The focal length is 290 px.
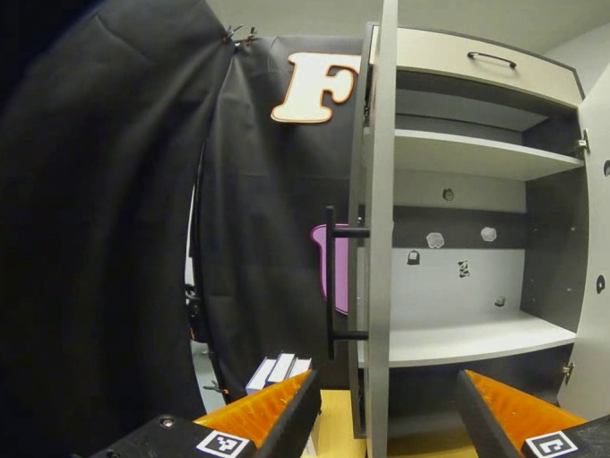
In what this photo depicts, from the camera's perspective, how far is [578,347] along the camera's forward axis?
1.093ft

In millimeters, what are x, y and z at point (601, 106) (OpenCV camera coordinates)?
(558, -319, 289)

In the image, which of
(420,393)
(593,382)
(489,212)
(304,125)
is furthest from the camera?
(304,125)

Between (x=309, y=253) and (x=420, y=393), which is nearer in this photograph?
(x=420, y=393)

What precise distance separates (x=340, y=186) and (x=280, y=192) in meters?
0.167

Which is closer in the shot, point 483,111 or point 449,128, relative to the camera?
point 483,111

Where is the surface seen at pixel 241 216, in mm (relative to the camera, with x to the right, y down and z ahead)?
(-182, -41, 800)

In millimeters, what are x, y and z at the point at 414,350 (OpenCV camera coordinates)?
(191, 258, 457)

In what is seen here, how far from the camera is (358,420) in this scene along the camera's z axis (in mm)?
449

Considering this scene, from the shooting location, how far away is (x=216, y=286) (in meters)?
0.778

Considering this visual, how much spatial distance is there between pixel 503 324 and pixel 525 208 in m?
0.384

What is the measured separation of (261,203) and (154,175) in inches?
12.43

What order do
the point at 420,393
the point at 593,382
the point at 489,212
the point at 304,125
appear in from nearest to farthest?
the point at 593,382 → the point at 420,393 → the point at 489,212 → the point at 304,125

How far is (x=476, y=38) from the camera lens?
419mm

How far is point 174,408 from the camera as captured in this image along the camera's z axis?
650 mm

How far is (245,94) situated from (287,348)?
88.5cm

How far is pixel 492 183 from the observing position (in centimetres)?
65.5

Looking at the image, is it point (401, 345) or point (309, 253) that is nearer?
point (401, 345)

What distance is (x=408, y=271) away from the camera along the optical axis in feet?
2.253

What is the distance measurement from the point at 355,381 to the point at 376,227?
394 millimetres

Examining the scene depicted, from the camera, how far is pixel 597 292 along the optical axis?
312 millimetres

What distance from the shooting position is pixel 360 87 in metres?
0.443

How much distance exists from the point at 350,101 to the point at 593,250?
761 millimetres
